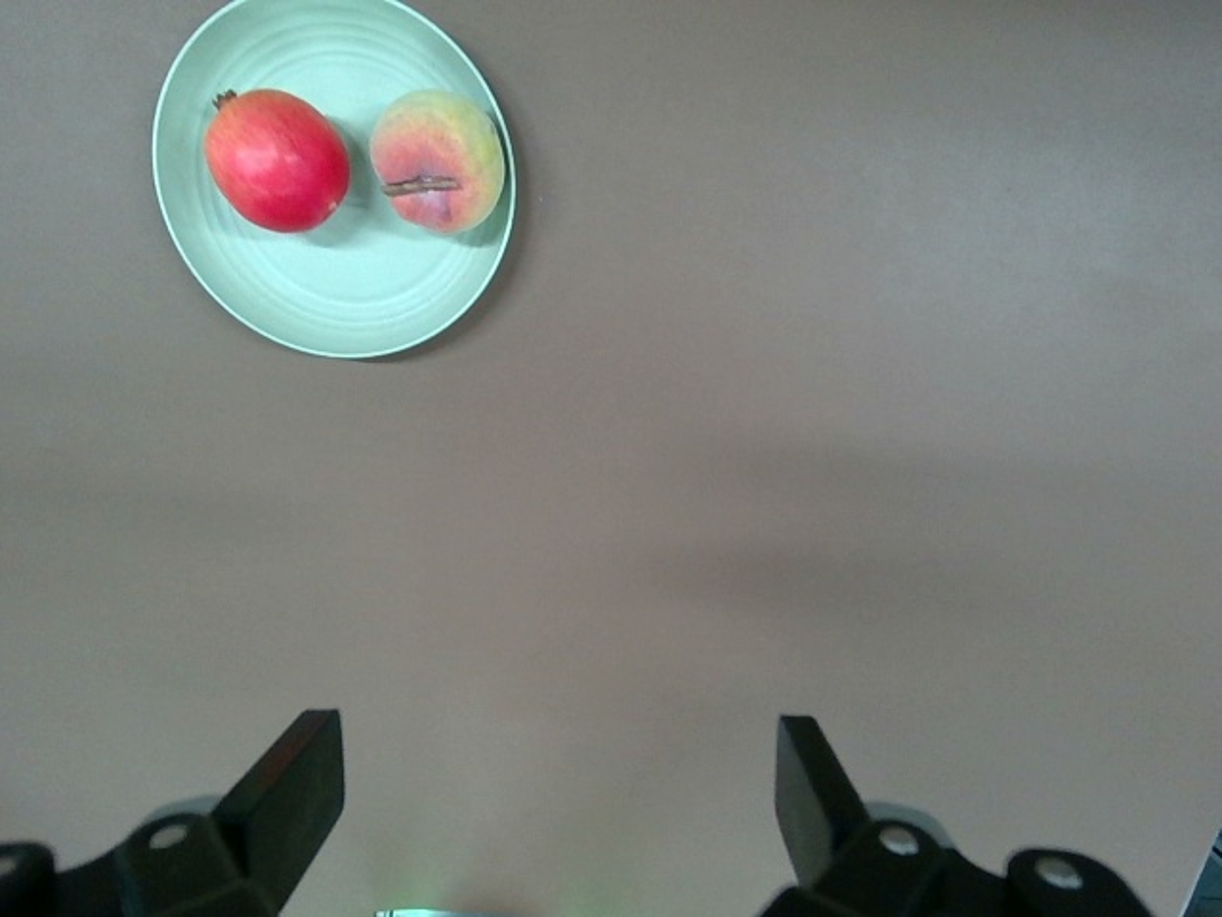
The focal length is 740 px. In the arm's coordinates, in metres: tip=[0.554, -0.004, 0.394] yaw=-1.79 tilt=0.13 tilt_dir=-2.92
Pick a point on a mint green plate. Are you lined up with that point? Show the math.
Mint green plate: pixel (367, 285)
Going straight down, the gripper lands at: (564, 422)
Error right in the picture ≈ -0.130 m
Error up in the picture ≈ 0.098 m
Picture right, in the arm's axes = (cos(yaw), sin(yaw)) = (cos(-1.79), sin(-1.79)) = (-0.217, -0.976)
Picture up, in the arm's axes = (-sin(yaw), cos(yaw)) = (0.976, -0.217)
Move = error right × picture right + error up × picture up = -0.130 × (-0.217, -0.976) + 0.098 × (0.976, -0.217) = (0.124, 0.106) m
New position = tip + move = (0.554, -0.004) + (0.124, 0.106) = (0.678, 0.102) m
Distance to move = √(0.124² + 0.106²) = 0.163 m
Lined up (within 0.02 m)? 0.163 ≥ 0.02, so no
